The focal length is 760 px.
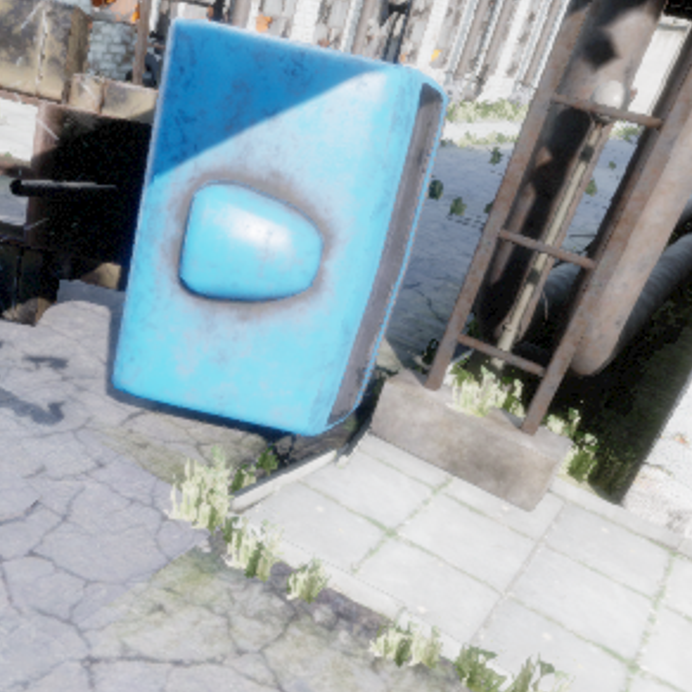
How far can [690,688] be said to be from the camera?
561 cm

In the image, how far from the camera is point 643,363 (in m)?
12.5

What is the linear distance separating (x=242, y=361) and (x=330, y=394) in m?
0.82

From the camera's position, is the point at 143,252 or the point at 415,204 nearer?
the point at 143,252

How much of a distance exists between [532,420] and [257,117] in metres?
3.73

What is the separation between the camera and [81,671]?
405 centimetres

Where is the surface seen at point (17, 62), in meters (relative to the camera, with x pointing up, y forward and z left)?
(2.73, 7.55, 3.25)

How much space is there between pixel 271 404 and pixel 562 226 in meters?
3.56

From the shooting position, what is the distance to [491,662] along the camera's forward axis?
16.5 ft

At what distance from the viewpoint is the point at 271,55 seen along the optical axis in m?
5.60

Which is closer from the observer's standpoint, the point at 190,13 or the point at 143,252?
the point at 143,252

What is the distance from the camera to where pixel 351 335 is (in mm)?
6328

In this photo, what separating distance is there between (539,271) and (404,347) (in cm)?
312

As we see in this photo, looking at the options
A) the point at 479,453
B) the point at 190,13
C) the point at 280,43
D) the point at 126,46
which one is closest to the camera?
the point at 280,43

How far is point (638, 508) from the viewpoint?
25.2 ft

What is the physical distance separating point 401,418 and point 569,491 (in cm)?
177

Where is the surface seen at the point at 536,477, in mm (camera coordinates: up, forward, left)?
(-1251, 7220, -1694)

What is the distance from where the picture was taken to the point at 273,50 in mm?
5604

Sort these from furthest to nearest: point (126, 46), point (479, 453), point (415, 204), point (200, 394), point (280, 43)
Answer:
1. point (126, 46)
2. point (479, 453)
3. point (415, 204)
4. point (200, 394)
5. point (280, 43)

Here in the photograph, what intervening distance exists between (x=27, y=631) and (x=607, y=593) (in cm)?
466

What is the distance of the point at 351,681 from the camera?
4656mm

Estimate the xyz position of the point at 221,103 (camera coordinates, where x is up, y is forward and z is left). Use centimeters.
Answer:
(167, 564, 92)

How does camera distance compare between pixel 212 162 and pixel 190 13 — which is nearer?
pixel 212 162
